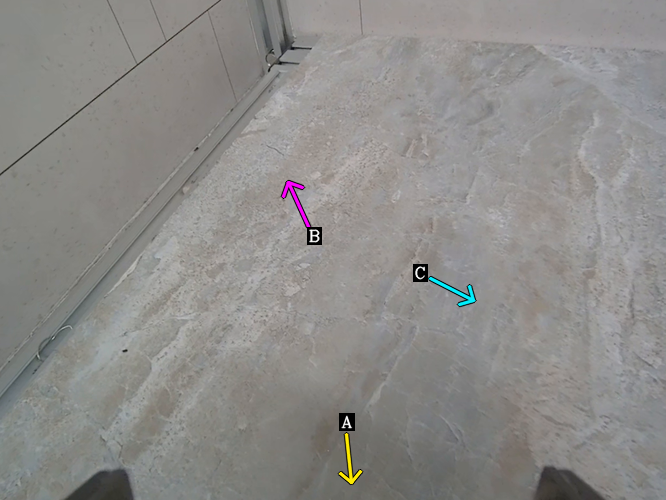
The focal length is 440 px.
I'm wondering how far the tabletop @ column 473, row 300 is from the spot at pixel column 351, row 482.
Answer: Roughly 0.093m in a straight line.
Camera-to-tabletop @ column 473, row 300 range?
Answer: Around 0.208m.
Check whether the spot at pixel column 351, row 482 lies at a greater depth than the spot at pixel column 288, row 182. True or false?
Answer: False.
